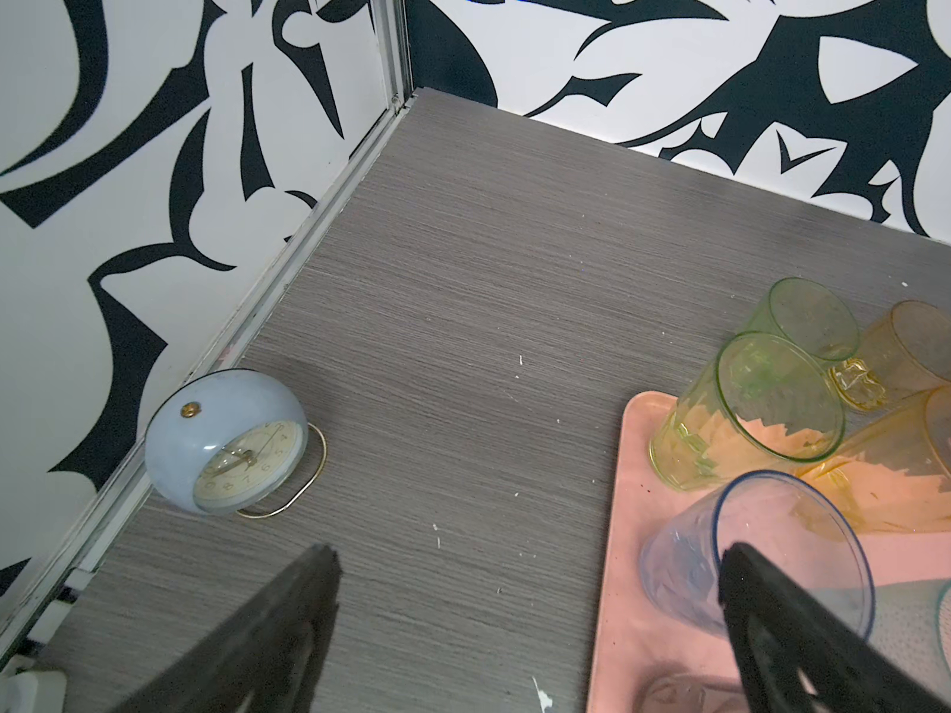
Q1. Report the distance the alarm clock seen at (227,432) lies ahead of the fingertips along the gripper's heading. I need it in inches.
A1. 5.4

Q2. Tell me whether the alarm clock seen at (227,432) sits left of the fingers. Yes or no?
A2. yes

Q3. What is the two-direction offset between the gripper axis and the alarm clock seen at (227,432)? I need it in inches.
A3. left by 7.1, then down by 2.7

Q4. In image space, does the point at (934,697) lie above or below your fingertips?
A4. below

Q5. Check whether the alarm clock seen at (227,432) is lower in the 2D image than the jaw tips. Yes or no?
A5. no

